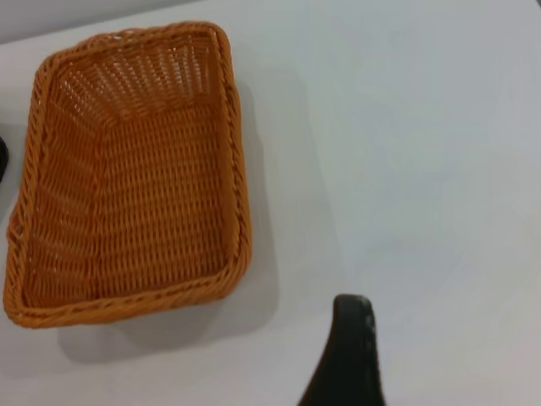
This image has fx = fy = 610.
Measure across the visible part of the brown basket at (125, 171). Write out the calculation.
True size ≈ 19.6 cm
Edge pixels: (21, 183), (243, 164)
Apparent size = √((243 - 21)² + (183 - 164)²) = 223 px
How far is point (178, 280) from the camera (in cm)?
53.8
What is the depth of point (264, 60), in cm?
67.5
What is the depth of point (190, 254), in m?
0.55
